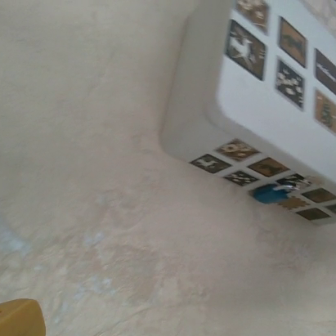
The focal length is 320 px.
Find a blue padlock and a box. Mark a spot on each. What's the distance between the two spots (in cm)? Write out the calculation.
Blue padlock: pixel (268, 194), depth ≈ 31.0 cm
Box: pixel (297, 114), depth ≈ 26.4 cm
Gap across the image ≈ 6.8 cm
Depth gap = 31.0 − 26.4 = 4.6 cm
Distance = √(gap across the image² + depth gap²) = √(6.8² + 4.6²) = 8.2 cm
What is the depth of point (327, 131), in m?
0.287
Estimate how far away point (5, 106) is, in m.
0.213
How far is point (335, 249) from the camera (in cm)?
40.2
